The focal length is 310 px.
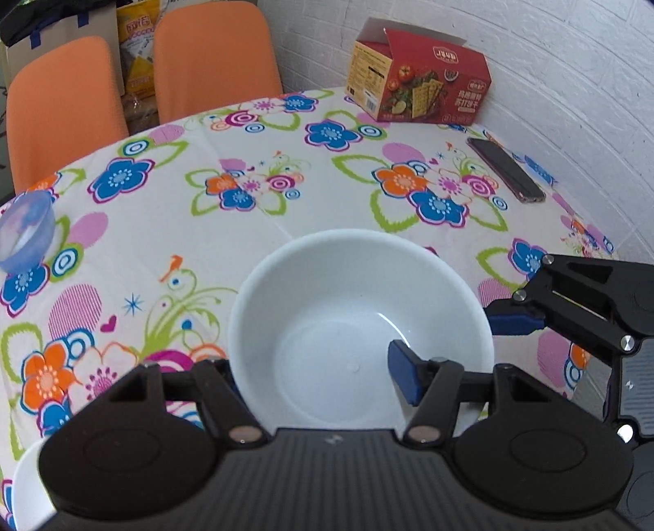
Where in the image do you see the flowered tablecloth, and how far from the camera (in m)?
[164,229], 0.251 m

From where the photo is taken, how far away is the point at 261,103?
42.3cm

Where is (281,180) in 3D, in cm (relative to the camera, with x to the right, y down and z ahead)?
(-6.0, -9.7, 31.4)

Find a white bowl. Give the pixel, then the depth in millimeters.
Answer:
(360, 311), 159 millimeters

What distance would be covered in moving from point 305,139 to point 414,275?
292 millimetres

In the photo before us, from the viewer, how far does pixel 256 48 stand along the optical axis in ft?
2.282

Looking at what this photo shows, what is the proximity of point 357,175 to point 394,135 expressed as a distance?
5.31 inches

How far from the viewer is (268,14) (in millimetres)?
860

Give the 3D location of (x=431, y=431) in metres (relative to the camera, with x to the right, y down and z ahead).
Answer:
(0.022, 0.037, 0.061)

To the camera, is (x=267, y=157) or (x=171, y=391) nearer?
(x=171, y=391)

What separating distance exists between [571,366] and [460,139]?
0.401 m

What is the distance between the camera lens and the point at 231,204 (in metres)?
0.282

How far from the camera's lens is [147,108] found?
0.776 m

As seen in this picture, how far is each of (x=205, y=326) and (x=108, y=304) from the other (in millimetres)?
93

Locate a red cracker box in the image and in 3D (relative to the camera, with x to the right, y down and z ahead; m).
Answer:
(417, 78), at (0.122, -0.293, 0.384)

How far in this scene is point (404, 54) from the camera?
0.351m

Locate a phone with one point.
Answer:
(507,170)

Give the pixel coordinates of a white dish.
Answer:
(25, 486)

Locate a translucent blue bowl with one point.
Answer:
(27, 233)

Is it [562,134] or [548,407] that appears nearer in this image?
[548,407]

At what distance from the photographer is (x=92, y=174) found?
0.279 meters

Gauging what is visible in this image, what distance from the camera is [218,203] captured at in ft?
0.922

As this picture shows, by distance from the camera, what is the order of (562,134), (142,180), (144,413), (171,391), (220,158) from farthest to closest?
1. (562,134)
2. (220,158)
3. (142,180)
4. (171,391)
5. (144,413)
